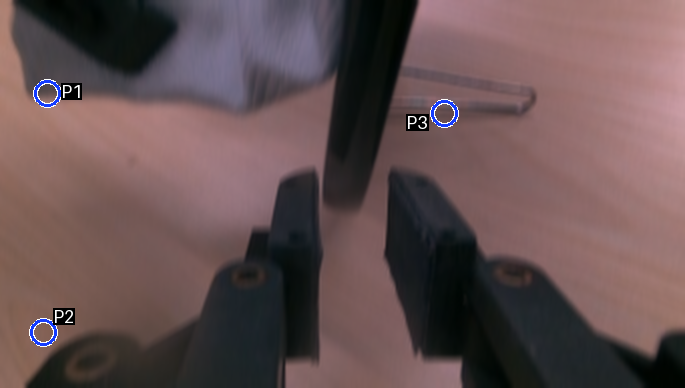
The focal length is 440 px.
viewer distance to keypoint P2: 16.8 cm
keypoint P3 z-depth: 21.6 cm
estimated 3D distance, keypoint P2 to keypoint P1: 9.9 cm
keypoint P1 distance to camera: 13.1 cm
